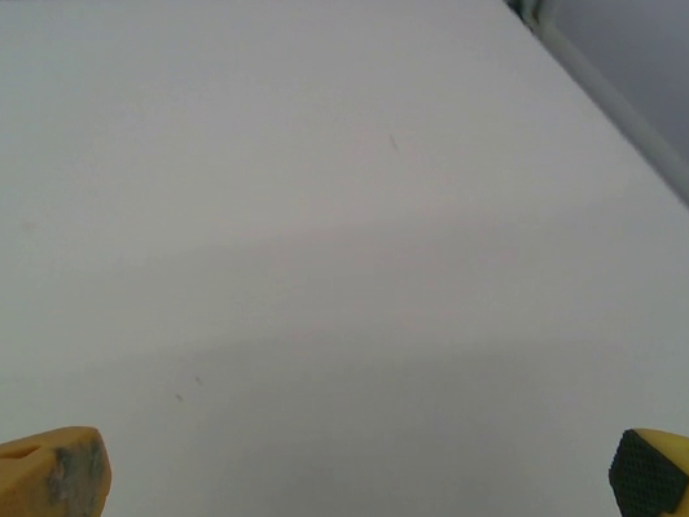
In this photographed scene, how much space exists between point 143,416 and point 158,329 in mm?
40

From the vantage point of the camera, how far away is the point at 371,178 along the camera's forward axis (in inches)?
11.56

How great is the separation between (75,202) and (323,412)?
17.6 centimetres

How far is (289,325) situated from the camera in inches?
8.94

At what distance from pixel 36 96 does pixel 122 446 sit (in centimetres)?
25.2

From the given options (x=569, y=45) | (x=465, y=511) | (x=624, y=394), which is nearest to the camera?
(x=465, y=511)

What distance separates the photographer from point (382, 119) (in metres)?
0.331

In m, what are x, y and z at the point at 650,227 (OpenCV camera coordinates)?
(0.172, -0.017, 0.278)

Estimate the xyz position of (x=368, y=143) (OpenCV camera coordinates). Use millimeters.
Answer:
(15, -71, 314)

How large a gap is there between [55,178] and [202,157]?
0.080m

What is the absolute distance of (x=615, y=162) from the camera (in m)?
0.315

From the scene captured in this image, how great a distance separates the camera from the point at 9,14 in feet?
1.296

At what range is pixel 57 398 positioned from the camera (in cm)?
20.1

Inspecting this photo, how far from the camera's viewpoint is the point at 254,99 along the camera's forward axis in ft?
1.113

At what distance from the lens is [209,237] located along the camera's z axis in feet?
0.848

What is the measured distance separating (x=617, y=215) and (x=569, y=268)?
57mm

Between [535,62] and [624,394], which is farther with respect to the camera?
[535,62]

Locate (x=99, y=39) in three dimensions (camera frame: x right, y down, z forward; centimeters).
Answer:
(-18.2, -16.2, 37.8)

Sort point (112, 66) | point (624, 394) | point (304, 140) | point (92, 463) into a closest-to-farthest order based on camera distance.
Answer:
point (92, 463), point (624, 394), point (304, 140), point (112, 66)

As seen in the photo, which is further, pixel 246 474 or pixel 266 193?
pixel 266 193

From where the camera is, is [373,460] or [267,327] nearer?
[373,460]

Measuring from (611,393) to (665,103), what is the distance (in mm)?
282

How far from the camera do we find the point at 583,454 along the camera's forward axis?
0.636 feet
